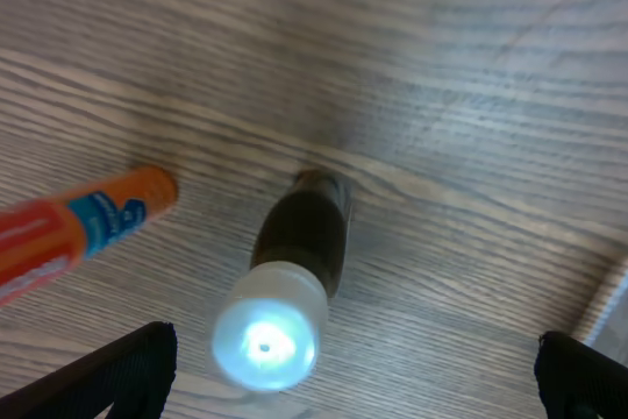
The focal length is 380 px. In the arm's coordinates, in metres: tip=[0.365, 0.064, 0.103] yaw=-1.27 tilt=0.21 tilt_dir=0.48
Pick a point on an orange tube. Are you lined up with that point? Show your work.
Orange tube: at (68, 227)
Spot straight below the gripper: (361, 222)
Gap right in the image ≈ -0.100 m
Gap up in the image ≈ 0.018 m
Image right, in the arm's axes = (cos(yaw), sin(yaw)) = (cos(-1.27), sin(-1.27)) = (0.296, -0.955)
Image up, in the arm's axes = (-sin(yaw), cos(yaw)) = (0.955, 0.296)
Move = gap right × image right + gap up × image up = -0.100 × (0.296, -0.955) + 0.018 × (0.955, 0.296) = (-0.012, 0.101) m
New position = tip + move = (0.365, 0.064) + (-0.012, 0.101) = (0.353, 0.165) m
Distance to move = √((-0.012)² + 0.101²) = 0.102 m
Lined up (within 0.02 m)? 0.102 ≥ 0.02, so no
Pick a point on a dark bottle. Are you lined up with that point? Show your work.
Dark bottle: at (295, 279)
Spot straight below the gripper: (361, 222)
Gap right in the image ≈ -0.016 m
Gap up in the image ≈ 0.013 m, ignoring height (the point only appears below the landing spot because of the viewpoint)
Image right, in the arm's axes = (cos(yaw), sin(yaw)) = (cos(-1.27), sin(-1.27)) = (0.296, -0.955)
Image up, in the arm's axes = (-sin(yaw), cos(yaw)) = (0.955, 0.296)
Move = gap right × image right + gap up × image up = -0.016 × (0.296, -0.955) + 0.013 × (0.955, 0.296) = (0.008, 0.019) m
New position = tip + move = (0.365, 0.064) + (0.008, 0.019) = (0.373, 0.083) m
Distance to move = √(0.008² + 0.019²) = 0.021 m
Lined up (within 0.02 m)? 0.021 ≥ 0.02, so no
